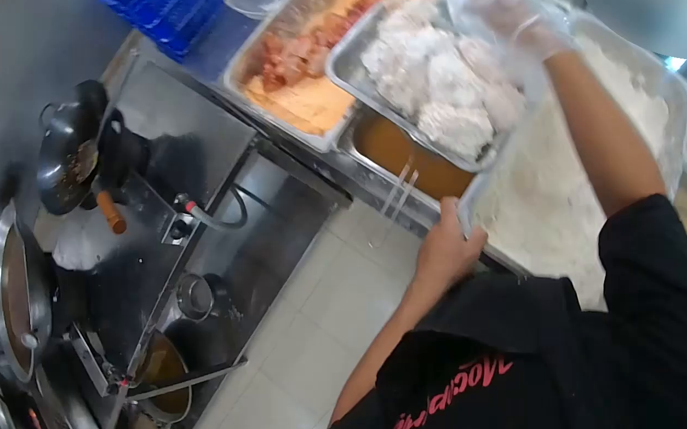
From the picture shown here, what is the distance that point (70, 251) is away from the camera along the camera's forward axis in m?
0.937

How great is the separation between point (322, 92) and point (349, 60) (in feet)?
0.542

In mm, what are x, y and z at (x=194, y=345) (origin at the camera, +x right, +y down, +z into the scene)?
(-735, 650, 1453)

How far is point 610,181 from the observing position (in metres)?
0.278

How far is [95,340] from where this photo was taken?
855 mm

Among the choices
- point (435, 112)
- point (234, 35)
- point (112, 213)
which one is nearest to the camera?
point (435, 112)

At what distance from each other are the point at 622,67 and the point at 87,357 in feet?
5.315

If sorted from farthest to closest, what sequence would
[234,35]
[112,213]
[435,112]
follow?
[234,35], [112,213], [435,112]

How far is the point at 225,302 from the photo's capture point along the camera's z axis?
1527mm

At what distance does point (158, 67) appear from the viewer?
99.9 cm

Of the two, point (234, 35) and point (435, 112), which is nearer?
point (435, 112)

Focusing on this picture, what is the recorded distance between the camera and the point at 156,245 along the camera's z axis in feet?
2.696

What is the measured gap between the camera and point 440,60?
0.455m

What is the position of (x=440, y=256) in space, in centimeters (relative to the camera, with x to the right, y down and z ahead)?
(13.0, 5.7, 44.2)

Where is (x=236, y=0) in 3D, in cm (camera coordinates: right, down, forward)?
(-30.7, -58.2, 75.8)

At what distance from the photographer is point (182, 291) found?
152.0 cm

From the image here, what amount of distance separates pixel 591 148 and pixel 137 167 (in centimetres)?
100.8

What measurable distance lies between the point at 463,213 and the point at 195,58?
0.951 metres

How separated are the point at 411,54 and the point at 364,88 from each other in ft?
0.377

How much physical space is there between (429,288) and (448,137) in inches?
8.58

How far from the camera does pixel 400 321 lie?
0.429m

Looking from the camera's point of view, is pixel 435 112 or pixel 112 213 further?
pixel 112 213
